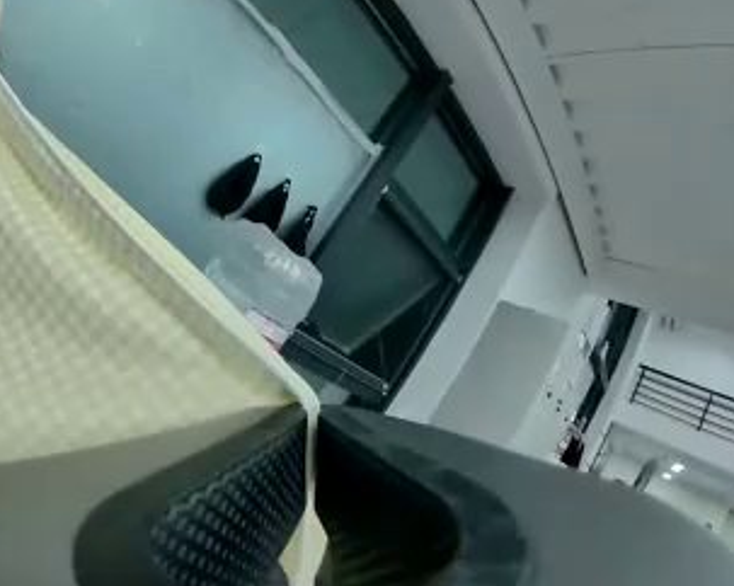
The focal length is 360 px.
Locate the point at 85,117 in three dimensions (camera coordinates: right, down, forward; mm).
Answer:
(-881, -529, 857)

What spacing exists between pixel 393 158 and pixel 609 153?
1.356 meters

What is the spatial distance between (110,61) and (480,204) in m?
2.140

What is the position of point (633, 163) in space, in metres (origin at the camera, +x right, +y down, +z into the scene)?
(1.560, -0.675, 1.825)

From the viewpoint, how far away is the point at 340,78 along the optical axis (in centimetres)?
145.2

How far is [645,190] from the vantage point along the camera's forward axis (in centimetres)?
194.3

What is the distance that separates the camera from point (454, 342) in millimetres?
2027

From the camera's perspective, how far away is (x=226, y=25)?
1.019 metres

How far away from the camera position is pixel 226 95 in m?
1.119

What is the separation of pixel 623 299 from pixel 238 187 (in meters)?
2.934

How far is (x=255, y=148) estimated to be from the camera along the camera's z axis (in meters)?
1.258

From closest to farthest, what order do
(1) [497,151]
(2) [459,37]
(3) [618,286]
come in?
(2) [459,37]
(1) [497,151]
(3) [618,286]

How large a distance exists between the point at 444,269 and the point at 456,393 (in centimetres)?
66.7

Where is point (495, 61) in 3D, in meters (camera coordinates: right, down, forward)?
(0.626, -1.034, 1.453)

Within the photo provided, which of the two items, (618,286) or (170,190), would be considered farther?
(618,286)

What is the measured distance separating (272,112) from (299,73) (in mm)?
202

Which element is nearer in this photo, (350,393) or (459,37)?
(459,37)

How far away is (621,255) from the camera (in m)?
2.684

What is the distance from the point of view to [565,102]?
172.6 centimetres

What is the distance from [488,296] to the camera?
2.044 m

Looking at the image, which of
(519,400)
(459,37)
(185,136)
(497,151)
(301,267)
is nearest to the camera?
(301,267)

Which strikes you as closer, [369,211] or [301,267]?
[301,267]

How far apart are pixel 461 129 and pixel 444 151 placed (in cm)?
15.8
